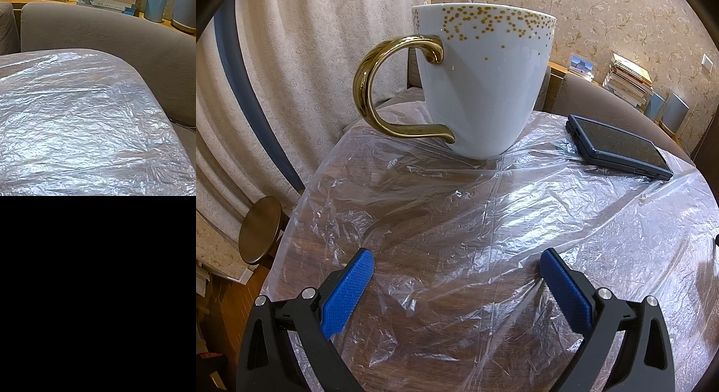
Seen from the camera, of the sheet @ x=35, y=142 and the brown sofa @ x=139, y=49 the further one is the brown sofa.
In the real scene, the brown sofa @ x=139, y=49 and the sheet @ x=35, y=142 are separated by 73 cm, point to point.
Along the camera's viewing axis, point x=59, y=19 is 82 cm out.
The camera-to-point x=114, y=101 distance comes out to 18 cm.
